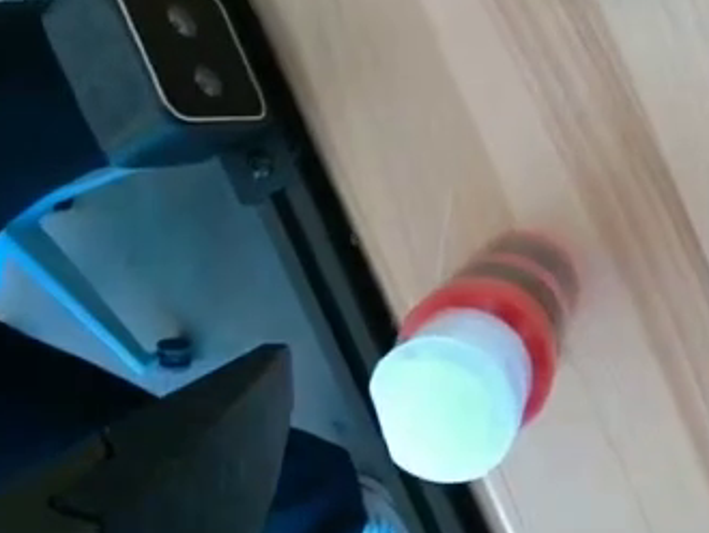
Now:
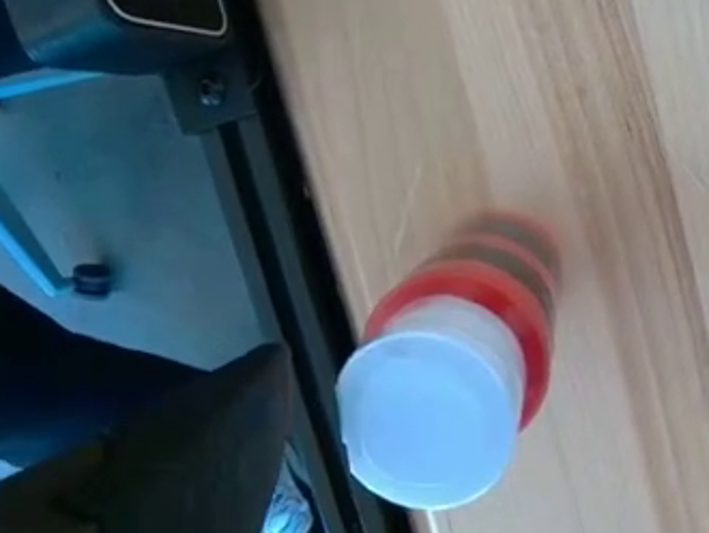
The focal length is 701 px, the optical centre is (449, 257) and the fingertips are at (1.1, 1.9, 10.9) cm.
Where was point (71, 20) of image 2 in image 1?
[140, 128]
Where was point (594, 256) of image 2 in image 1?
[613, 258]
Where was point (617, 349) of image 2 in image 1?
[649, 340]
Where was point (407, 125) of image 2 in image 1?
[430, 166]
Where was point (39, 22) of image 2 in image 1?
[115, 134]
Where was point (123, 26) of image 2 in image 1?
[182, 126]
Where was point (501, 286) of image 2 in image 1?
[511, 299]
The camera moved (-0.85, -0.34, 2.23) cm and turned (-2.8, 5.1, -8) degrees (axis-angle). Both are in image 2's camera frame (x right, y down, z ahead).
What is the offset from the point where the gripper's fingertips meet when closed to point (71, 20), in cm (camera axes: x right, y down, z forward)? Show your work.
In image 1: (140, 128)
Lens distortion: small
Corrected for the turn = (140, 128) rotated by (2.8, -5.1, 8) degrees = (83, 37)
Disparity in y = 37 − 20 = 17 px
Pixels from centre = 37 − 257 = -220 px
Depth = (focal length × move down − pixels from centre × move ahead) ÷ disparity = (701 × (-0.34) − (-220) × 2.23) ÷ 17 = (-238.34 − (-490.6)) ÷ 17 = 252.26 ÷ 17 = 14.8 cm
Right of the camera = (x − centre x) × depth ÷ focal length = (71 − 449) × 14.8 ÷ 701 = -8.0 cm
Down from the camera = (y − centre y) × depth ÷ focal length = (20 − 257) × 14.8 ÷ 701 = -5.0 cm
From the fingertips = (right, down, depth) − fingertips = (-8.0, -5.0, 14.8) − (1.1, 1.9, 10.9) = (-9.1, -6.9, 3.9) cm
Would closing now pinch that exact spot? no
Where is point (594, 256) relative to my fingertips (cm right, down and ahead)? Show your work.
In image 1: (613, 258)
Lens distortion: small
Corrected for the turn = (613, 258) rotated by (2.8, -5.1, 8) degrees = (549, 242)
Disparity in x = 549 − 594 = -45 px
Pixels from centre = 549 − 449 = 100 px
Depth = (focal length × move right − pixels from centre × move ahead) ÷ disparity = (701 × (-0.85) − 100 × 2.23) ÷ (-45) = (-595.85 − 223) ÷ (-45) = -818.85 ÷ (-45) = 18.2 cm
Right of the camera = (x − centre x) × depth ÷ focal length = (594 − 449) × 18.2 ÷ 701 = 3.8 cm
Down from the camera = (y − centre y) × depth ÷ focal length = (256 − 257) × 18.2 ÷ 701 = 0.0 cm
From the fingertips = (right, down, depth) − fingertips = (3.8, 0.0, 18.2) − (1.1, 1.9, 10.9) = (2.7, -1.9, 7.3) cm
Would closing now pinch that exact spot? no
